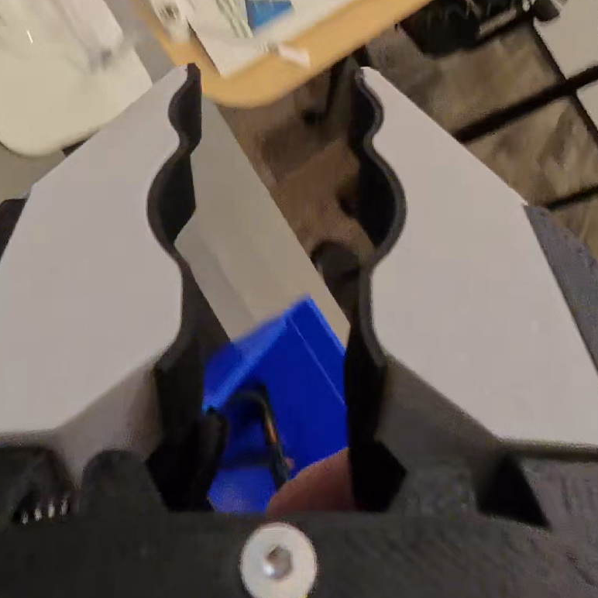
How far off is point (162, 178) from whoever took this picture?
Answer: 9.6 centimeters
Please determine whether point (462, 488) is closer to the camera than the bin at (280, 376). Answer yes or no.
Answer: yes
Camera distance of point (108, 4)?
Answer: 53.4 centimeters
